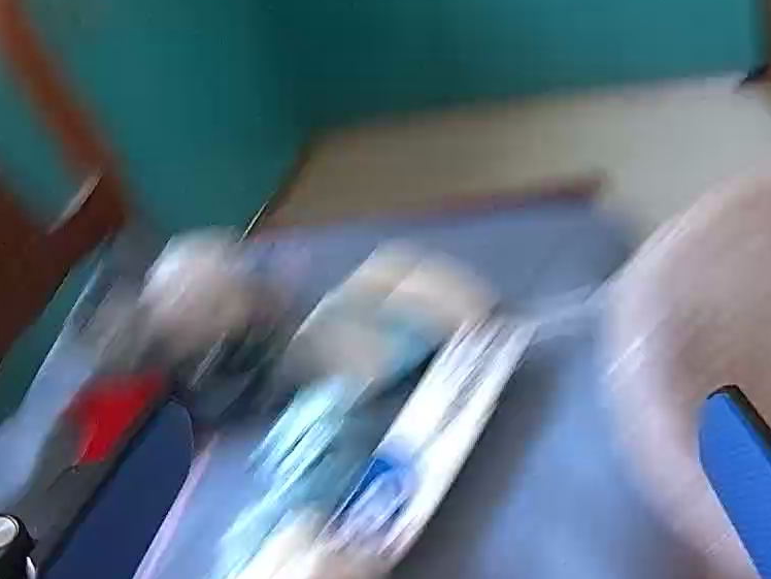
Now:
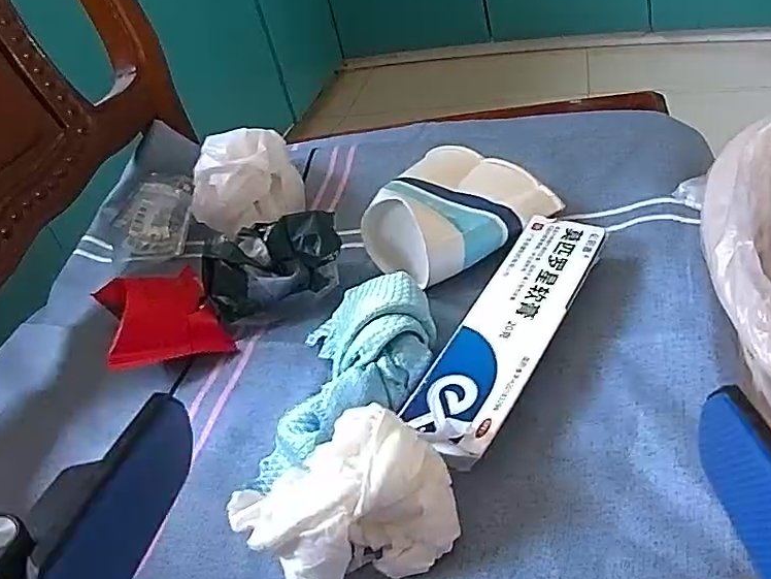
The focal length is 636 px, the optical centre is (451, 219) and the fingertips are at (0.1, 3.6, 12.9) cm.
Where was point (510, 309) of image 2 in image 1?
[434, 417]
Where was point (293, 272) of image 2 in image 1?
[242, 380]
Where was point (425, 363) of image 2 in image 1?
[360, 467]
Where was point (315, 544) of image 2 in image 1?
out of view
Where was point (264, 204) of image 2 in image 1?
[212, 320]
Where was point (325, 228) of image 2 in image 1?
[271, 337]
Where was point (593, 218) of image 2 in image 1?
[517, 322]
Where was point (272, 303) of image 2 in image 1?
[225, 409]
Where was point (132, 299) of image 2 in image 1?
[95, 411]
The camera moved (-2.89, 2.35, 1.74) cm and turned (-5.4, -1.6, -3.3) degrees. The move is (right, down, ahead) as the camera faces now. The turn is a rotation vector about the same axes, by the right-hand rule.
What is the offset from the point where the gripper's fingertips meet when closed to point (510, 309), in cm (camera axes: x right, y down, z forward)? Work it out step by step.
Match in image 1: (434, 417)
Lens distortion: small
With the camera's turn undone = (434, 417) rotated by (5.4, 1.6, 3.3) degrees = (443, 352)
Parallax in x = 443 - 510 = -67 px
Pixels from centre = 443 - 451 = -8 px
Depth = (focal length * move right - pixels from centre * move ahead) / parallax = (636 * (-2.89) - (-8) * 1.74) / (-67) = (-1838.04 - (-13.92)) / (-67) = -1824.12 / (-67) = 27.2 cm
Right of the camera = (x - centre x) * depth / focal length = (510 - 451) * 27.2 / 636 = 2.5 cm
Down from the camera = (y - centre y) * depth / focal length = (309 - 219) * 27.2 / 636 = 3.8 cm
From the fingertips = (right, down, depth) - fingertips = (2.5, 3.8, 27.2) - (0.1, 3.6, 12.9) = (2.4, 0.2, 14.3) cm
Would closing now pinch that exact spot? no
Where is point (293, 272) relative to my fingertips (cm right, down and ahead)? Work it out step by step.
Match in image 1: (242, 380)
Lens distortion: too large to triangulate
Estimated depth ~ 31.6 cm
Right of the camera ~ -8.0 cm
Down from the camera ~ 2.7 cm
From the fingertips = (right, down, depth) - fingertips = (-8.0, 2.7, 31.6) - (0.1, 3.6, 12.9) = (-8.1, -0.9, 18.7) cm
Would closing now pinch that exact spot? no
